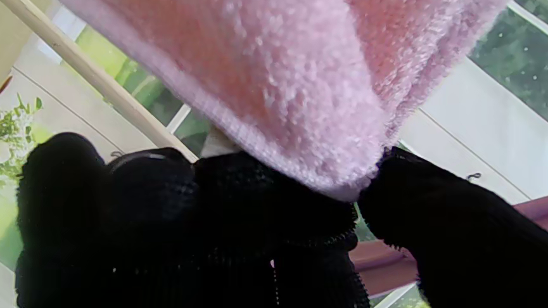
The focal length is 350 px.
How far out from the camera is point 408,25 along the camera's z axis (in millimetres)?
97

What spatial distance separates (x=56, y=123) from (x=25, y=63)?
3.62 inches

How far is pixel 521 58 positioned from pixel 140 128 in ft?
1.671

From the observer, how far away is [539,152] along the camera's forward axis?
50.8 cm

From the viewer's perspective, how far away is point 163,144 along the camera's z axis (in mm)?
265

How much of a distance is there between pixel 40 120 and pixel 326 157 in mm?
524

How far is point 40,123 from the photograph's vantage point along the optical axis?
0.479m

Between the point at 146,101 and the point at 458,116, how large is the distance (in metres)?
0.441

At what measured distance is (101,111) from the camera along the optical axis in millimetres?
485

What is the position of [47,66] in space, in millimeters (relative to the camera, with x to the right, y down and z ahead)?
(-323, -125, 470)

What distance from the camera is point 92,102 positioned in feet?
1.584

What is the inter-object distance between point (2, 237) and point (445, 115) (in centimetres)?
67.3

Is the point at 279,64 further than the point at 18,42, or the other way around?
the point at 18,42

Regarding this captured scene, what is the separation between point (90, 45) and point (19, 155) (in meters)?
0.193

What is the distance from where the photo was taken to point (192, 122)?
1.593 feet

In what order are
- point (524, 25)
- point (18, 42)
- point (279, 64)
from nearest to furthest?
1. point (279, 64)
2. point (18, 42)
3. point (524, 25)

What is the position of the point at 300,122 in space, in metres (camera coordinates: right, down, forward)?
(0.007, -0.008, 0.093)

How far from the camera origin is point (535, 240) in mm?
65

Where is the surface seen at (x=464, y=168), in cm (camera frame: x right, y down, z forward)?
(27.4, 2.0, 51.9)

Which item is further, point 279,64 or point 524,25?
point 524,25

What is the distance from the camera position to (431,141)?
20.30 inches

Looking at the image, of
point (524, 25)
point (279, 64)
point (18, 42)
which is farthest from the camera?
point (524, 25)
